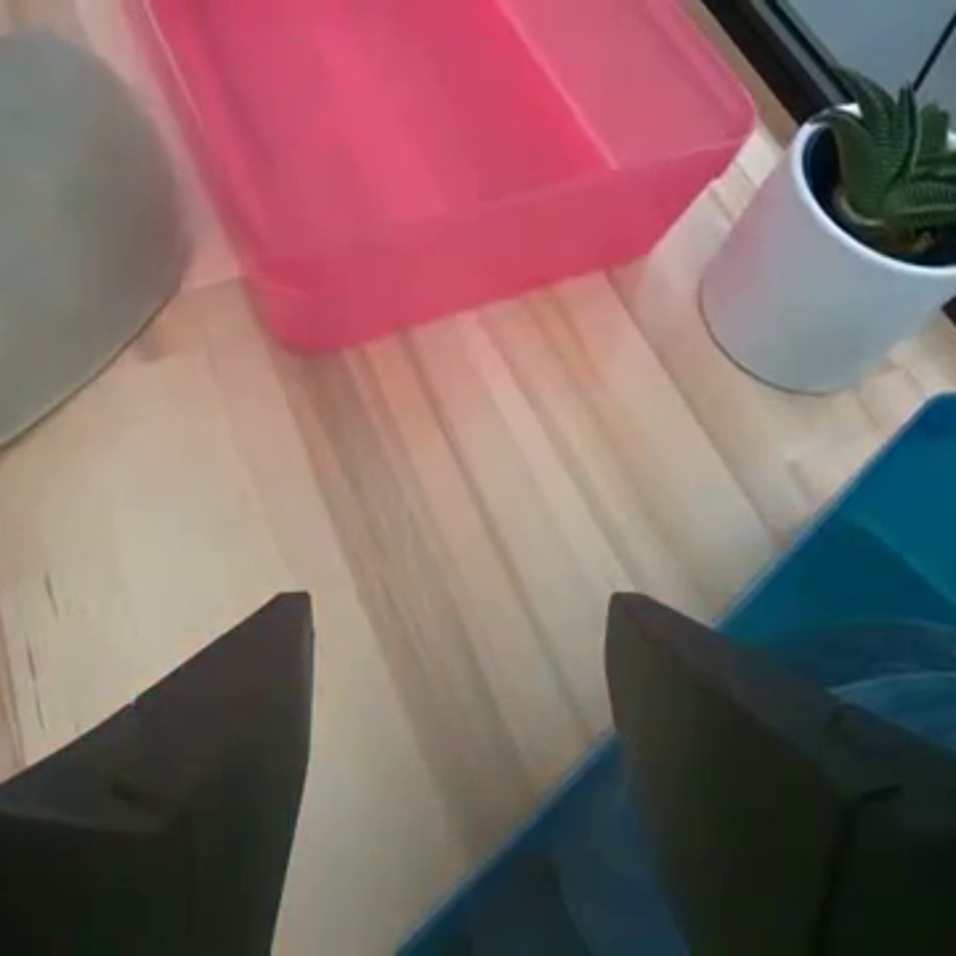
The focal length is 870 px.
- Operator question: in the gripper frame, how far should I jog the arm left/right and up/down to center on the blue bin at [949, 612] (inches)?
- right by 7.2 inches; down by 3.5 inches
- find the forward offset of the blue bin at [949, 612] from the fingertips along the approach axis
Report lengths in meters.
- 0.167 meters
